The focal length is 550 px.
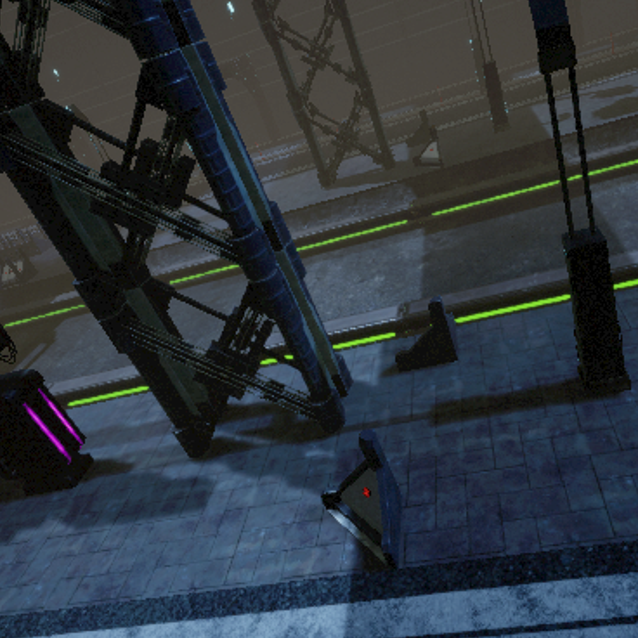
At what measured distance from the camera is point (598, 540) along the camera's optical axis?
238 inches

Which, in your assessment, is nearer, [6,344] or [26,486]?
[6,344]

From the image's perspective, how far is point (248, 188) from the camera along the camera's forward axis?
8142mm

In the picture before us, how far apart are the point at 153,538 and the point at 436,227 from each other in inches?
487

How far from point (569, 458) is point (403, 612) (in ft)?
9.50

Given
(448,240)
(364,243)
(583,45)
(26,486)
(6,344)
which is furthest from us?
(583,45)

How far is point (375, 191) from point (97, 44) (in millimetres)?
23066

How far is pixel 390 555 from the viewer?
6.69 metres

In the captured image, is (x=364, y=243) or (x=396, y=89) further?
(x=396, y=89)

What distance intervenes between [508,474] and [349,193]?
14541 mm

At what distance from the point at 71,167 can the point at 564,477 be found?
298 inches

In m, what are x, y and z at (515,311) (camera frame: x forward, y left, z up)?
(11.79, -4.40, 0.18)

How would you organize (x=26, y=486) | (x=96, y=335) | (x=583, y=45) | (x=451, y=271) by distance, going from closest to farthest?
1. (x=26, y=486)
2. (x=451, y=271)
3. (x=96, y=335)
4. (x=583, y=45)

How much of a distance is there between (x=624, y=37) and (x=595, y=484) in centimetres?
2824

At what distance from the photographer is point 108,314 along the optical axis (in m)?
8.76

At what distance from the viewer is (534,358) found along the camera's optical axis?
8968mm

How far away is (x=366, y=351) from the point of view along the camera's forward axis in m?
11.1

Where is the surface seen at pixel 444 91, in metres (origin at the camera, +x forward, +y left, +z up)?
(29.73, -7.09, 12.63)

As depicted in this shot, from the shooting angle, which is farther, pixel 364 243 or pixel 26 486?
pixel 364 243

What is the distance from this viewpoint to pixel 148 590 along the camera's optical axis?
26.7 feet

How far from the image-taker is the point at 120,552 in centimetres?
901

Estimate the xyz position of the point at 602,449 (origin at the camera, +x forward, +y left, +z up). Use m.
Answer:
(6.98, -3.78, -1.73)

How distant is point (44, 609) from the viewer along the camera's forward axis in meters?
8.64
